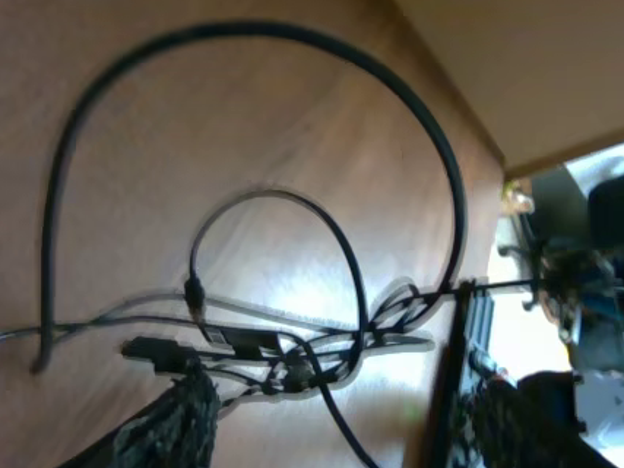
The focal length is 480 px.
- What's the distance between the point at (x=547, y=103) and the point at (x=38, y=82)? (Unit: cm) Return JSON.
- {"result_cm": 74}
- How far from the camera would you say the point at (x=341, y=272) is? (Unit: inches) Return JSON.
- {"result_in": 20}
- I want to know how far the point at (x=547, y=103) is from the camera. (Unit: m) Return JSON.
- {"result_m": 0.78}
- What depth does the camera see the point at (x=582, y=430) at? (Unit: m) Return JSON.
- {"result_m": 0.41}
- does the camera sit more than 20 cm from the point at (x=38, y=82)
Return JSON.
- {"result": true}
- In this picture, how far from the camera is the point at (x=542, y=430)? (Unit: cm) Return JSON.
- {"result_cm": 7}
